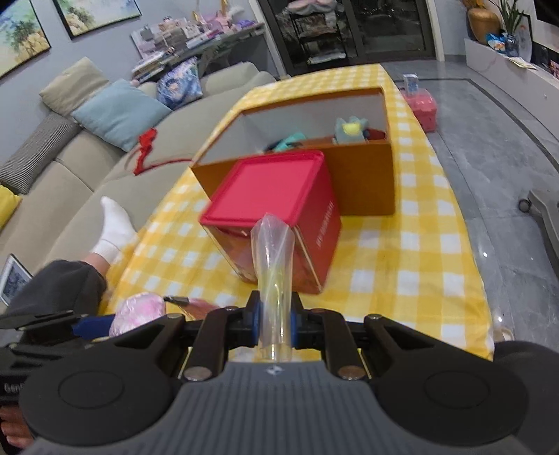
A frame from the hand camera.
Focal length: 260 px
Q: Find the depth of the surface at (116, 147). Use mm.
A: 1104 millimeters
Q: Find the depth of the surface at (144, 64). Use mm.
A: 1361 millimeters
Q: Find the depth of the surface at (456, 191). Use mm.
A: 792 millimeters
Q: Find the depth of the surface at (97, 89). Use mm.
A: 1071 millimeters
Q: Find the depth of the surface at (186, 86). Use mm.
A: 1265 millimeters
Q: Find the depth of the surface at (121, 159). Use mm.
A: 1067 millimeters
